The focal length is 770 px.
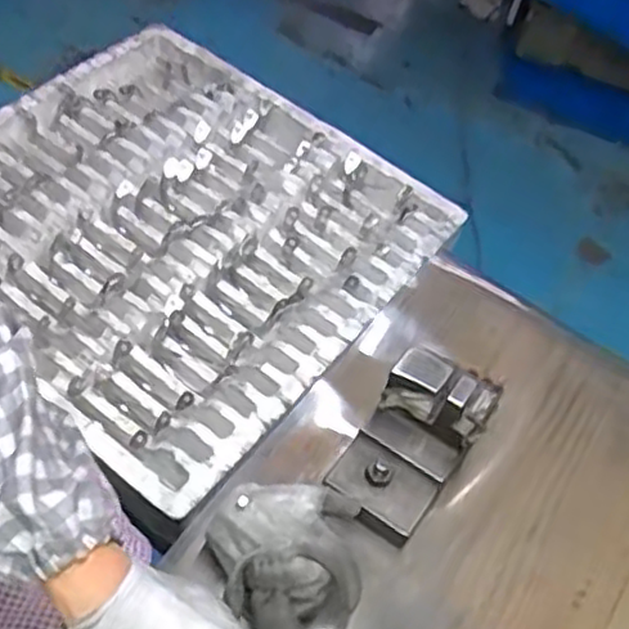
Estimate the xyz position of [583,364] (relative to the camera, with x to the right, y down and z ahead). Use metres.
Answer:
(0.199, 0.038, 0.586)

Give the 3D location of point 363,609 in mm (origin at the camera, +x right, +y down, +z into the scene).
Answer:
(29, 174, 450)

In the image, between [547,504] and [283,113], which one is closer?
[547,504]

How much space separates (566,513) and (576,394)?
0.09 m

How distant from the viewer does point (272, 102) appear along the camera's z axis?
1.05m

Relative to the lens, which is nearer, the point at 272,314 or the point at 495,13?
the point at 272,314

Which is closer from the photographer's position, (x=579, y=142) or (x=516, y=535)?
(x=516, y=535)

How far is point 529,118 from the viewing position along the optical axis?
84.88 inches

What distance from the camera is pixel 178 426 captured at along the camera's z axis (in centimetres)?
77.6

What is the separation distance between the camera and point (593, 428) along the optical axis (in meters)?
0.55

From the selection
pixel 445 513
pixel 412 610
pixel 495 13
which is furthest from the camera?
pixel 495 13

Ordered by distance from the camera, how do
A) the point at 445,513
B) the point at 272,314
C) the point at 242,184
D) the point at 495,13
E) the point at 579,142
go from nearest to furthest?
the point at 445,513, the point at 272,314, the point at 242,184, the point at 579,142, the point at 495,13

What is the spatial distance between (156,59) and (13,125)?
233mm

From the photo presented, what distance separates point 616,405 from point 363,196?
20.59 inches

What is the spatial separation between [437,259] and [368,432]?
0.692ft

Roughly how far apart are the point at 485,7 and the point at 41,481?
95.46 inches

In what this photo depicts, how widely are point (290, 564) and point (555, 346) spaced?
0.29 m

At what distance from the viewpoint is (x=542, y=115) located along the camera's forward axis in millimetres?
2184

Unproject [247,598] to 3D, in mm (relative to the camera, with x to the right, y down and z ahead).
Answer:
(-38, 160, 424)

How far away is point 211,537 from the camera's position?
427 millimetres

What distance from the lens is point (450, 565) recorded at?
1.570 feet

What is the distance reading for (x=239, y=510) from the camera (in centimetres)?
42.1

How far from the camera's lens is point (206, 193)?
97.5cm
